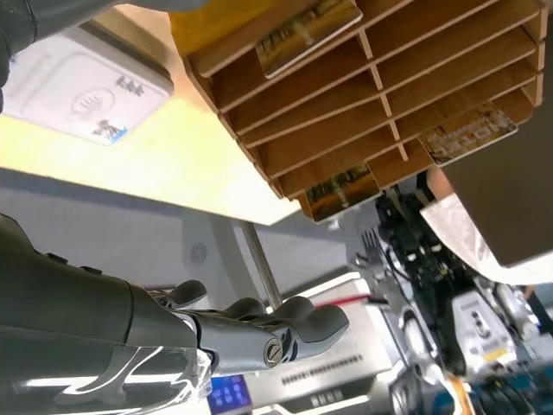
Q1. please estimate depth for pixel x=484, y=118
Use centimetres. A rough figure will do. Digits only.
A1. 28

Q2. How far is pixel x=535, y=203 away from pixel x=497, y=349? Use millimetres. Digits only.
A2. 1927

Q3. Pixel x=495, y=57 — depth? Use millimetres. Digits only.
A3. 265

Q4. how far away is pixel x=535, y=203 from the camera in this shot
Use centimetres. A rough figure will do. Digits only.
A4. 34

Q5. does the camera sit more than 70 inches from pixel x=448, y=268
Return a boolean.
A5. true

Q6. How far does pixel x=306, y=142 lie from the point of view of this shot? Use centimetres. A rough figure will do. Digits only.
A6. 30

